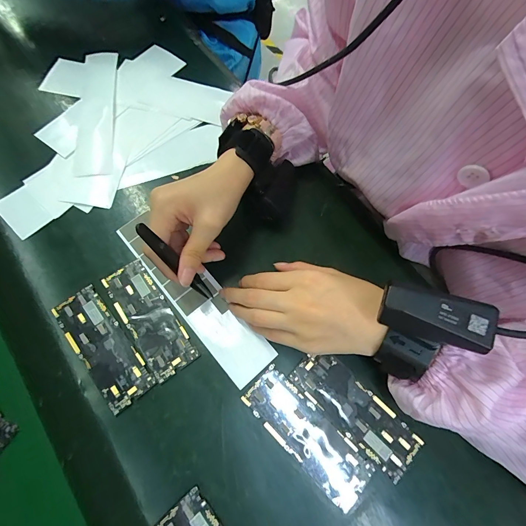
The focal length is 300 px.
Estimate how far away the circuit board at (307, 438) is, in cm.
26.6
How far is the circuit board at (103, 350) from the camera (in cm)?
28.6
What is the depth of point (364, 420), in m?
0.271
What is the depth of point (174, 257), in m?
0.259
